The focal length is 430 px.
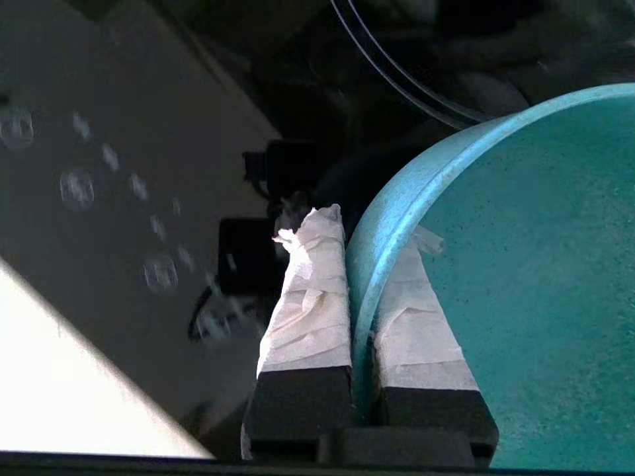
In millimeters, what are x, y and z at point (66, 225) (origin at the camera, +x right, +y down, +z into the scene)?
(-94, -5, 159)

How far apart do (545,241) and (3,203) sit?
195 millimetres

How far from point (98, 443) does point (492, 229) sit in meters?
0.175

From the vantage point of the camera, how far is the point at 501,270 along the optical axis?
0.496ft

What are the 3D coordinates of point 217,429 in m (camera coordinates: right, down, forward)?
(-0.041, 0.080, 0.177)

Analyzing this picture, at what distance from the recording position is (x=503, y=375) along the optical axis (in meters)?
0.156

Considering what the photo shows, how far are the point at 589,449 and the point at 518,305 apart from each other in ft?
0.177

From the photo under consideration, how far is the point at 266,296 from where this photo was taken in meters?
0.177

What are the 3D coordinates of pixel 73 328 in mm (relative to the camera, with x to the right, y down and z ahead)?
(-95, 36, 165)

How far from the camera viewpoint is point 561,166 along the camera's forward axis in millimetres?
137

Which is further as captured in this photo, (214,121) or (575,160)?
(214,121)

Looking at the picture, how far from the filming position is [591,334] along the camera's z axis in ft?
0.503

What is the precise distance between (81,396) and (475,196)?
6.66 inches

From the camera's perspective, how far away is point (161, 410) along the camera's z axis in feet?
0.569

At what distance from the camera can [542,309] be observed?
6.08 inches

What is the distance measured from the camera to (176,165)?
0.185 metres

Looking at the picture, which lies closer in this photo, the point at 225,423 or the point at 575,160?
the point at 575,160

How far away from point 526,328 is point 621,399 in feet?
0.126

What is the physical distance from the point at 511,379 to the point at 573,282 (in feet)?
0.134

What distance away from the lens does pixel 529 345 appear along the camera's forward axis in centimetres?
15.5
